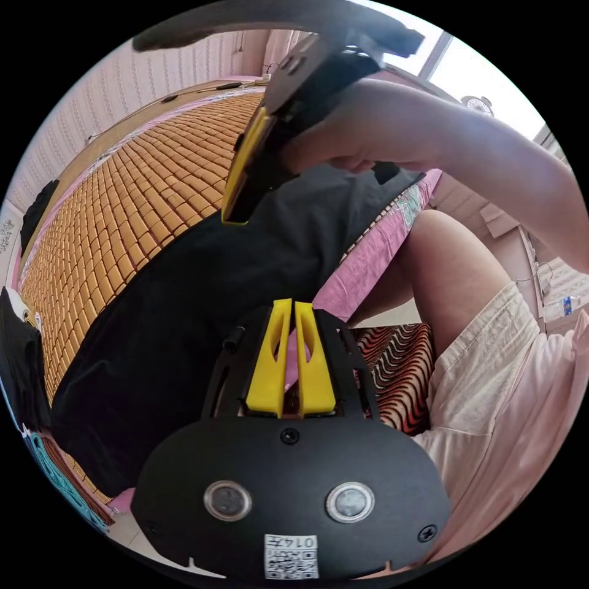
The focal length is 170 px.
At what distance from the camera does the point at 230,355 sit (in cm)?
7.8

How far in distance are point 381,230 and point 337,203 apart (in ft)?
0.310

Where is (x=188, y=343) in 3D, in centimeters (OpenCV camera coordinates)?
(-11.9, 4.7, 16.3)

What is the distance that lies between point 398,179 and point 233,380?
513 millimetres

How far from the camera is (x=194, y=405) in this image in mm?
150

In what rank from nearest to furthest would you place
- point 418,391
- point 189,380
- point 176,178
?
point 189,380 < point 418,391 < point 176,178

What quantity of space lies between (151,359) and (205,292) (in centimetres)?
10.4

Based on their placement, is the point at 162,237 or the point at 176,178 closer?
the point at 162,237

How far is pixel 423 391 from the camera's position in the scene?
0.199 m

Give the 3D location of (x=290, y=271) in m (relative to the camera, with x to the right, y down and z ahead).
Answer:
(-0.007, -0.035, 0.205)

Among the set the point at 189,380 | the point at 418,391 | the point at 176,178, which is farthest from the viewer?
the point at 176,178

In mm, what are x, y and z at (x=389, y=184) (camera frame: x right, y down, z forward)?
(211, -263, 308)

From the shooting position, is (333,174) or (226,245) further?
(333,174)

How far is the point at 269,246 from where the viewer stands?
208mm

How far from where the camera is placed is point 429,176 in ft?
1.313

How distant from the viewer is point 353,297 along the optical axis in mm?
252

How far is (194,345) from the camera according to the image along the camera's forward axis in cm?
16.5

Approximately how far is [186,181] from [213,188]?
7.2 centimetres

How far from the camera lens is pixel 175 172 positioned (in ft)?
0.814

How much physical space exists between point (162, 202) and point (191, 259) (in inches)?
6.36

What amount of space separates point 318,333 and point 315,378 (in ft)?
0.095

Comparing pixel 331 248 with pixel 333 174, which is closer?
pixel 331 248

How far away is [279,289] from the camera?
0.197 metres
